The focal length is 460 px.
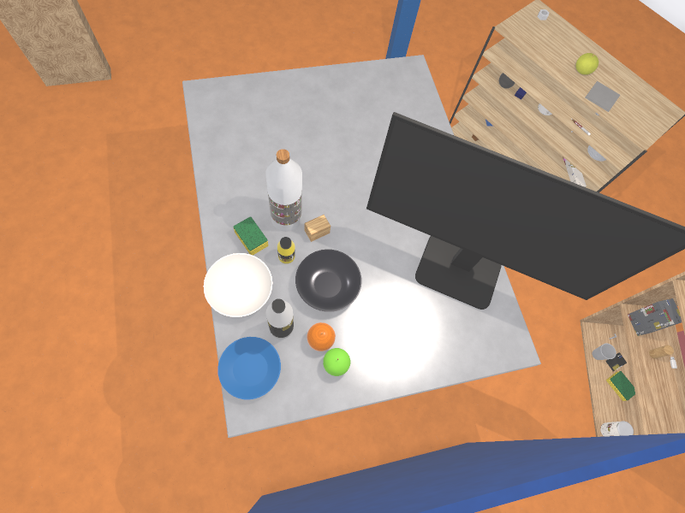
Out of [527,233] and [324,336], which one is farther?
[324,336]

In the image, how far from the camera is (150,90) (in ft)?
8.05

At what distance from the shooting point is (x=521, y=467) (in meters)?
0.90

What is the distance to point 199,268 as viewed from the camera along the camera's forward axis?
2.10 m

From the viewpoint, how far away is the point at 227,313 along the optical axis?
1185 millimetres

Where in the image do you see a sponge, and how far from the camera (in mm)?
(251,236), 1261 mm

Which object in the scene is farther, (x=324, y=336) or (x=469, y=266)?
(x=469, y=266)

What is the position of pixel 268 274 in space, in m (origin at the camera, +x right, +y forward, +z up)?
(-0.197, 1.231, -0.049)

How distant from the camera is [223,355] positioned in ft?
3.77

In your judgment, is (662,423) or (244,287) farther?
(662,423)

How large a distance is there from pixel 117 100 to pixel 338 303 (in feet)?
6.22

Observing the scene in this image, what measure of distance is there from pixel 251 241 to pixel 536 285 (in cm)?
151.9

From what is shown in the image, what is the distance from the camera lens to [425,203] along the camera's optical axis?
108.3 centimetres

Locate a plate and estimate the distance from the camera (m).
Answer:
(249, 368), 1.162 m

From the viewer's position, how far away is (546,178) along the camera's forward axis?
2.813ft

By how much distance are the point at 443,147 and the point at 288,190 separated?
1.296ft

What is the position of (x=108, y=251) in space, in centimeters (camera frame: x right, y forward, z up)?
(-105.5, 209.0, 2.1)

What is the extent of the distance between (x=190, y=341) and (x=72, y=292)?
56.3cm

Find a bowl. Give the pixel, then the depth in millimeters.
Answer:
[238, 285], 1243 millimeters

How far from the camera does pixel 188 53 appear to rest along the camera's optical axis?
101.26 inches
